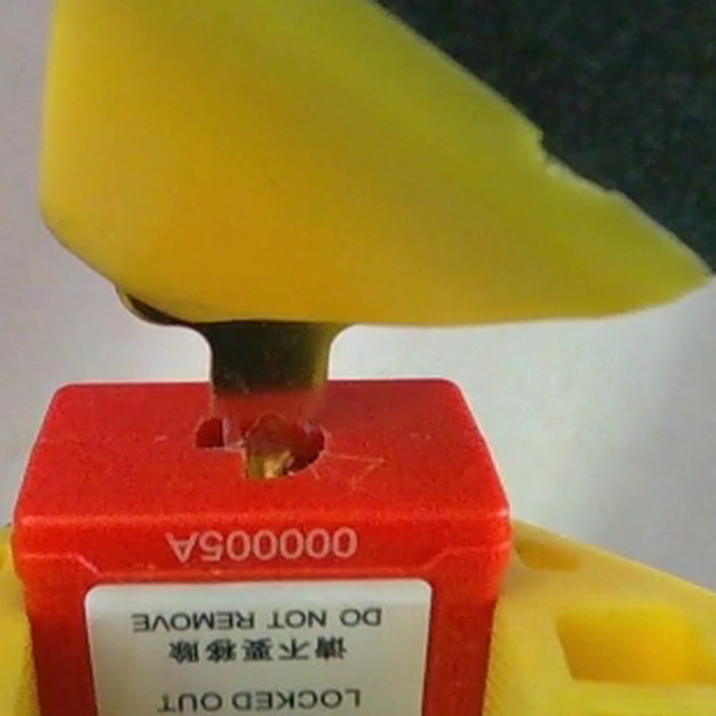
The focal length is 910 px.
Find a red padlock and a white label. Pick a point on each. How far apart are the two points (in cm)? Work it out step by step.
Red padlock: pixel (415, 485), depth ≈ 7.0 cm
White label: pixel (253, 675), depth ≈ 7.0 cm
Offset across the image ≈ 1.9 cm
Depth offset = 7.0 - 7.0 = 0.0 cm
Straight-line distance = √(offset across the image² + depth offset²) = √(1.9² + 0.0²) = 1.9 cm
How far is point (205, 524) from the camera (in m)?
0.067
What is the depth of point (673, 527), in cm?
16.7
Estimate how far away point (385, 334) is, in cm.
18.5
